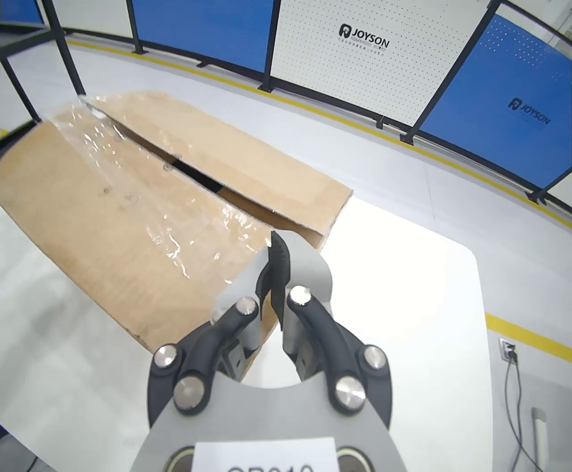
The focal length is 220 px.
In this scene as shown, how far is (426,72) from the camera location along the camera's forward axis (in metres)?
1.646

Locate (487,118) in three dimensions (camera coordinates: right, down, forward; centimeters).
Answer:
(184.7, -103.8, 172.0)

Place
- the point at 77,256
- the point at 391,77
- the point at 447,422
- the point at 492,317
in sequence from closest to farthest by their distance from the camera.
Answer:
the point at 77,256 → the point at 447,422 → the point at 492,317 → the point at 391,77

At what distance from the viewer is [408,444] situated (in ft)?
0.863

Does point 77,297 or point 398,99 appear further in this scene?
point 398,99

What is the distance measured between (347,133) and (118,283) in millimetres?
2129

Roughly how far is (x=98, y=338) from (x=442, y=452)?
47.7cm

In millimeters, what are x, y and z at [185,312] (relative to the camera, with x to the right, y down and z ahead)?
(-65, 54, 155)

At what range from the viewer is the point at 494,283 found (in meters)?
1.259

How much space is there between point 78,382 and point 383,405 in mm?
343

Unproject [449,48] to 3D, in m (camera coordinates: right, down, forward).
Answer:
(1.330, -1.445, 1.476)

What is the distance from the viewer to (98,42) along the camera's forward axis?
217.0 cm

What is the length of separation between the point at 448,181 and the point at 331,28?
63.02 inches

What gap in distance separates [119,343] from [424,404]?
16.72 inches

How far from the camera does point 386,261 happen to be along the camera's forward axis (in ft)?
1.371

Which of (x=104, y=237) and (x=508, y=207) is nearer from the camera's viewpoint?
(x=104, y=237)

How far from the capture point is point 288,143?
165.5 centimetres

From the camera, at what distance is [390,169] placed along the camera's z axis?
5.644 ft

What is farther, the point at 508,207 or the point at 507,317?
the point at 508,207

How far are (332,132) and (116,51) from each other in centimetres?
238.5

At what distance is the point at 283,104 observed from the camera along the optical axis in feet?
6.569

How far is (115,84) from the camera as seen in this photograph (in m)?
1.717

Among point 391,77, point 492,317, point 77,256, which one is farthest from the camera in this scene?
point 391,77
